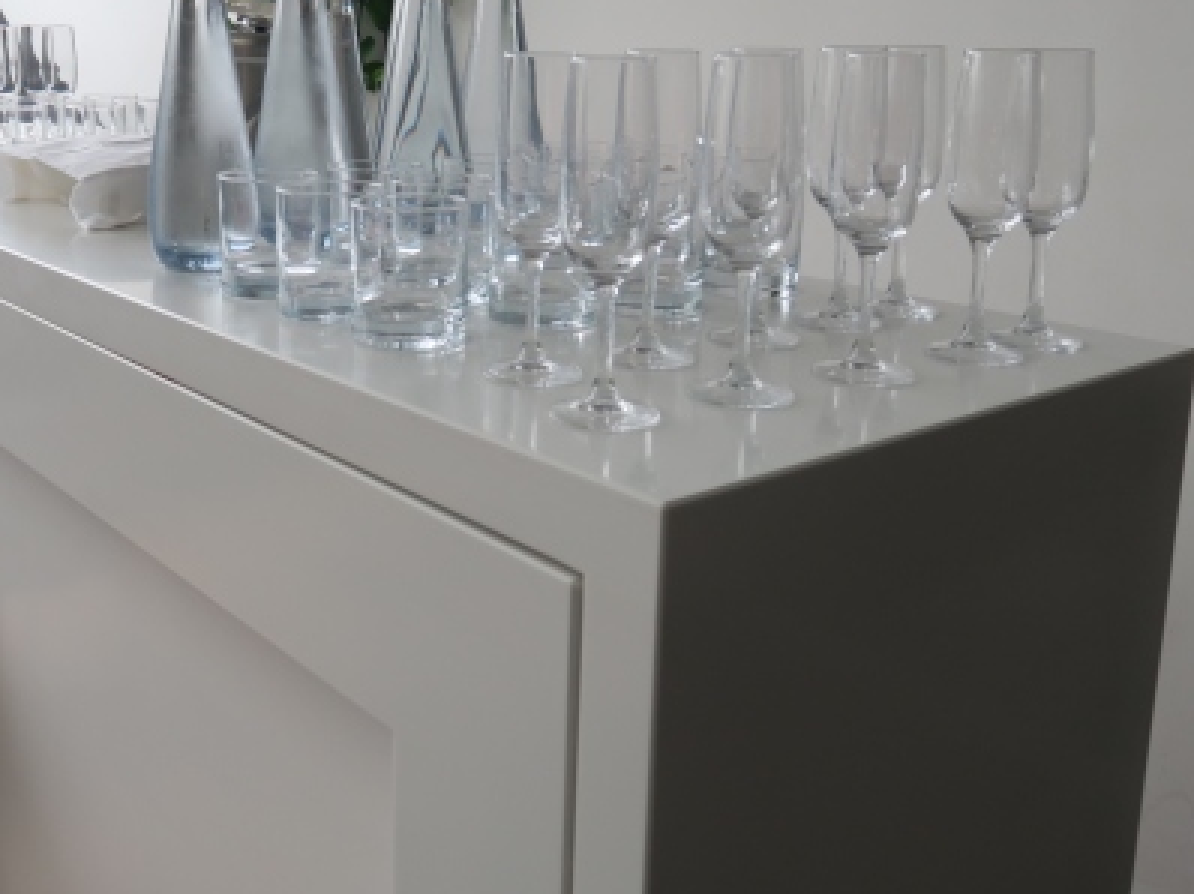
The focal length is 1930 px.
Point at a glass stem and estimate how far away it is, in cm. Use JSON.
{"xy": [745, 328], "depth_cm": 119.5}
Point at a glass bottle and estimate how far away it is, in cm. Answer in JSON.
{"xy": [196, 94], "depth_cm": 151.0}
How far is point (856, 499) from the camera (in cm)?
109.7
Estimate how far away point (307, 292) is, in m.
1.351
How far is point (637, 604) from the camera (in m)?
1.026
